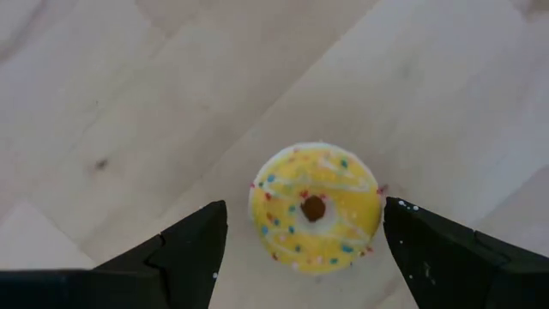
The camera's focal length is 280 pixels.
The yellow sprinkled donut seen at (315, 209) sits 6 millimeters from the gripper's fingertips.
